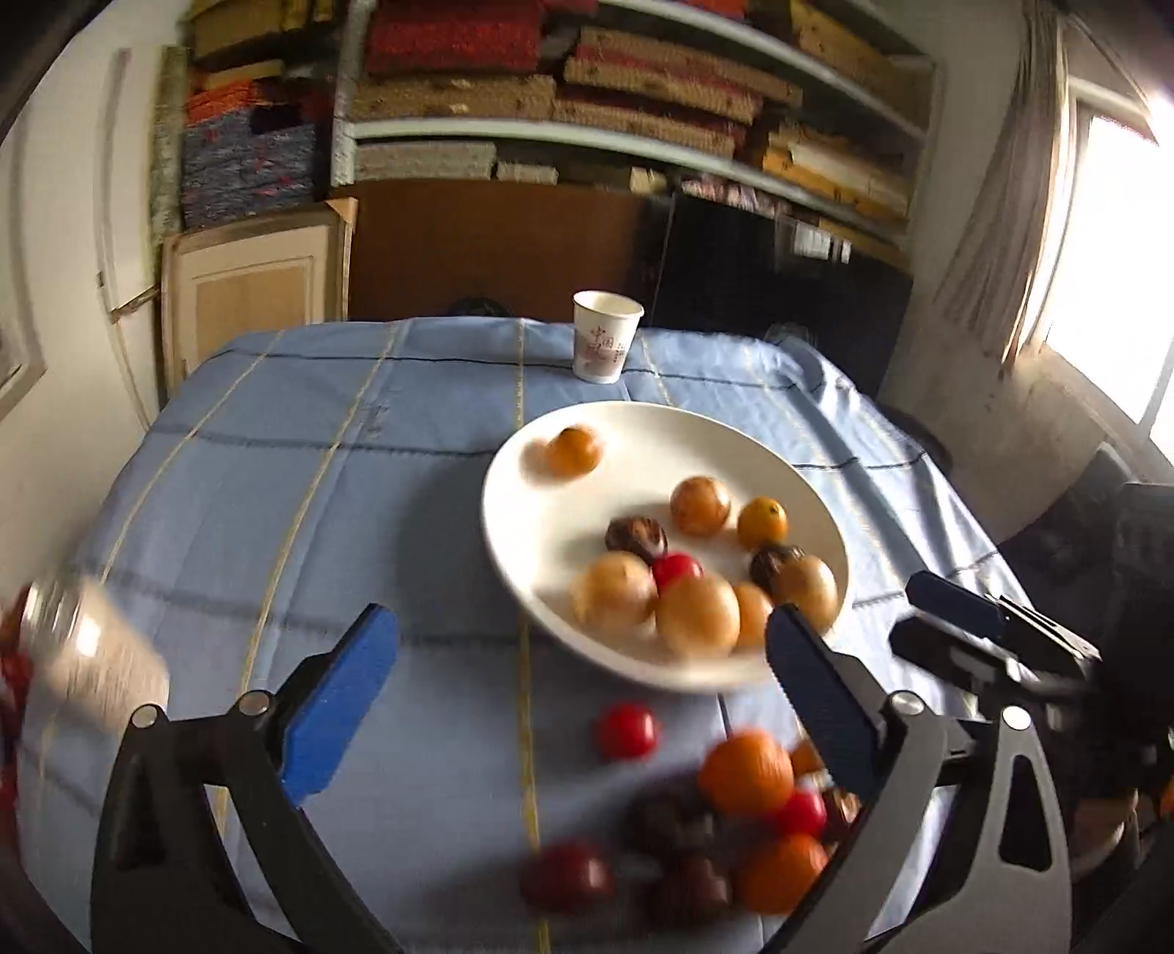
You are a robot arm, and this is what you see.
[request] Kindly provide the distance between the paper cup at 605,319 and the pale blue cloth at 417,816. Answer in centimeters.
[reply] 42.6 cm
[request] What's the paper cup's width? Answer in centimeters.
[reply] 6.1 cm
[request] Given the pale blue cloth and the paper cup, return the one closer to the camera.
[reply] The pale blue cloth
